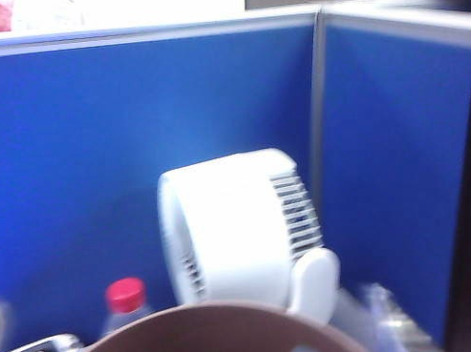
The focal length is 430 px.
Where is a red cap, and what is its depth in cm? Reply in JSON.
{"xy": [125, 296], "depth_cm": 42.4}
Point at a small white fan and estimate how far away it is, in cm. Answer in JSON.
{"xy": [240, 227], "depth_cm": 45.5}
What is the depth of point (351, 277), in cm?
70.1
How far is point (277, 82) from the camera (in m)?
0.66
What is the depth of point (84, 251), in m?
0.60
